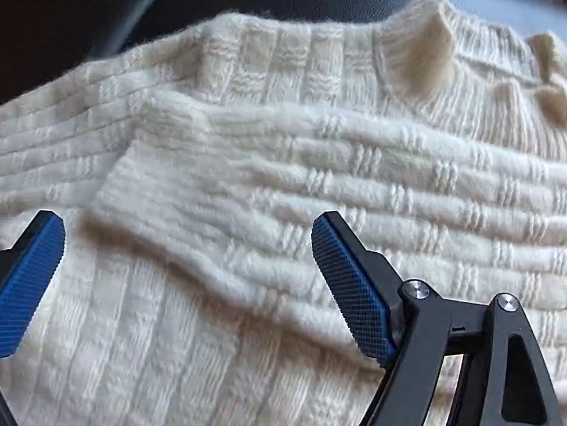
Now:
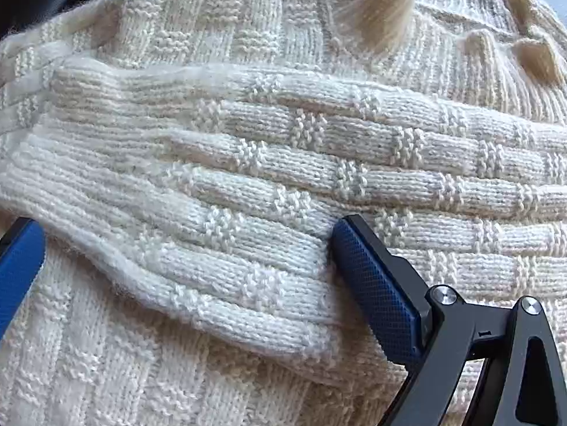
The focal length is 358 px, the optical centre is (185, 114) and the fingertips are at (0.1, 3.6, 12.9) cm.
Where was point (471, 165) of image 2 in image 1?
[493, 196]
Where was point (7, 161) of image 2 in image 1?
[101, 180]
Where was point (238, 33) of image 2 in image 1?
[306, 77]
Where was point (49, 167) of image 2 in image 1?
[145, 188]
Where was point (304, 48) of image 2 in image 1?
[361, 92]
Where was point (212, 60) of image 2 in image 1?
[285, 100]
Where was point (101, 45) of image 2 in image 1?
[183, 79]
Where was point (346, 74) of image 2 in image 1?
[396, 116]
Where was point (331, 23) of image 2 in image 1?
[384, 71]
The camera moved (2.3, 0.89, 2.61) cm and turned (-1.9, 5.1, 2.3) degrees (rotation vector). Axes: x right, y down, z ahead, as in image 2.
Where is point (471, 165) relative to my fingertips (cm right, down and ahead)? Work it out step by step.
Same point in image 1: (493, 196)
Lens distortion: too large to triangulate
Depth by eye ≈ 9.6 cm
Right of the camera ≈ 10.2 cm
Down from the camera ≈ 1.8 cm
Offset = (right, down, depth) - fingertips = (10.2, 1.8, 9.6) - (0.1, 3.6, 12.9) = (10.1, -1.8, -3.3) cm
If I closed now, would that point be between the fingertips? no
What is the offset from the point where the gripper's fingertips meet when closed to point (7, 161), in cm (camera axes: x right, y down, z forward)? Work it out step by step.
Same point in image 1: (101, 180)
Lens distortion: too large to triangulate
Depth by eye ≈ 15.3 cm
Right of the camera ≈ -8.4 cm
Down from the camera ≈ 2.2 cm
Offset = (right, down, depth) - fingertips = (-8.4, 2.2, 15.3) - (0.1, 3.6, 12.9) = (-8.5, -1.4, 2.4) cm
If I closed now, would that point be between the fingertips? no
